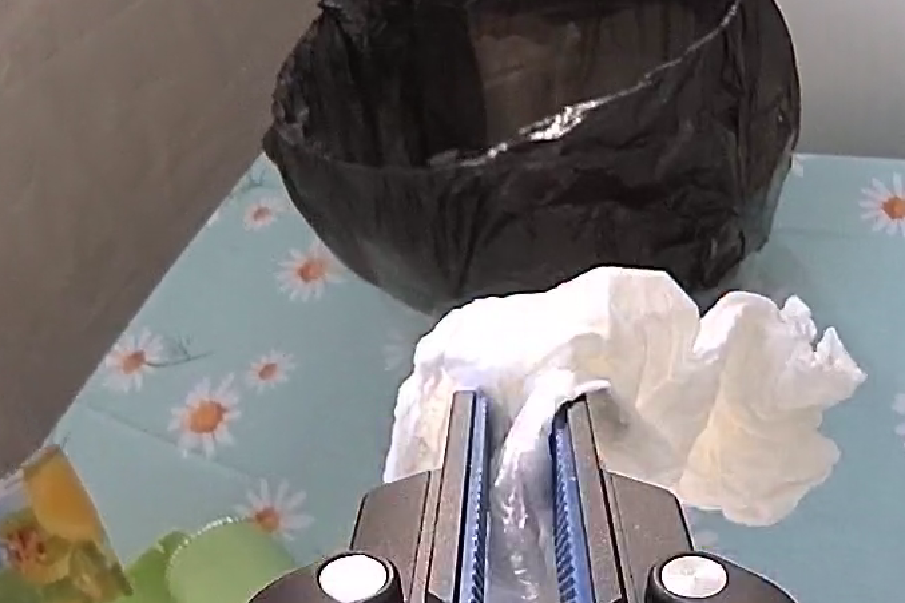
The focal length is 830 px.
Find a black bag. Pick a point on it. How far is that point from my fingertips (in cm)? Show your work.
Where the fingertips would meet: at (507, 441), depth ~ 12.9 cm
Black bag: at (507, 102), depth ~ 54.5 cm
Forward = object depth - fingertip depth = 54.5 - 12.9 = 41.6 cm
Right of the fingertips ~ 0.3 cm
Down from the fingertips ~ -11.1 cm
Straight-line distance = sqrt(forward**2 + right**2 + down**2) = sqrt(41.6**2 + 0.3**2 + (-11.1)**2) = 43.1 cm
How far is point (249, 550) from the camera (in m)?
0.394
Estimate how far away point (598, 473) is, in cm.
10.1
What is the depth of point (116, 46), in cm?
80.9
